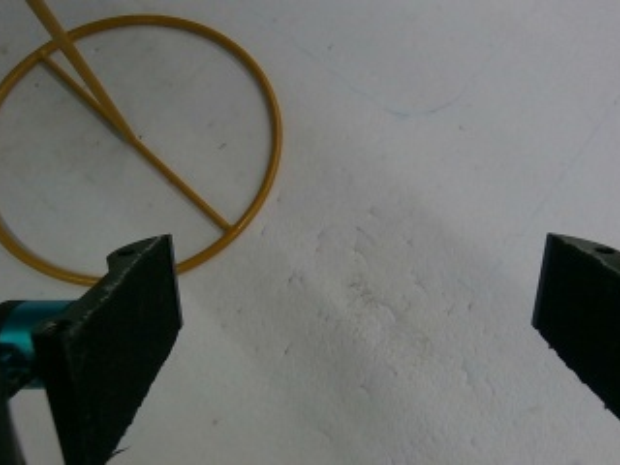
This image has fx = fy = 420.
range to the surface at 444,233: 212 mm
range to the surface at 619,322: 75 mm
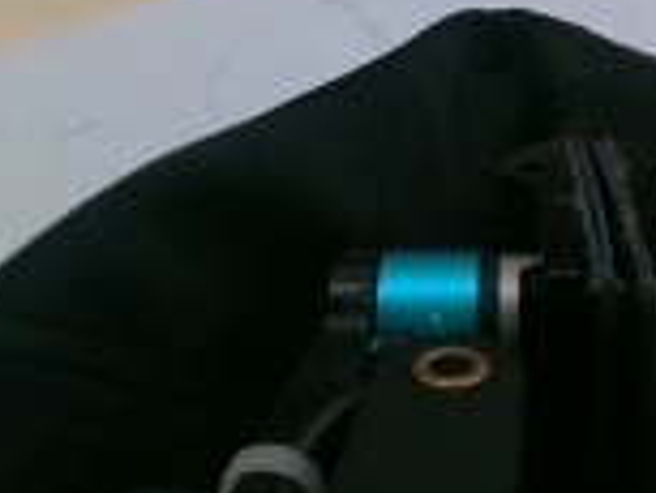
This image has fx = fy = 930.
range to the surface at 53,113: 343 mm
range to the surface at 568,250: 86 mm
